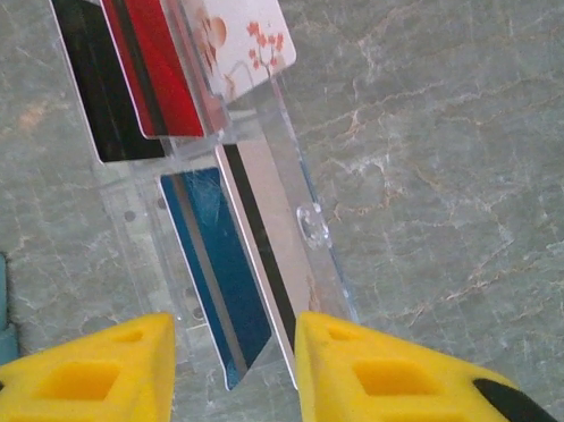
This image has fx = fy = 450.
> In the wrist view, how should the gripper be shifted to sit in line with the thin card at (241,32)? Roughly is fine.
In the plane perpendicular to the gripper's axis, the tool must move to align with the thin card at (241,32) by 2 mm to the right and 44 mm up.
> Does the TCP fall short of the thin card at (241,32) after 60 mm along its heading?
yes
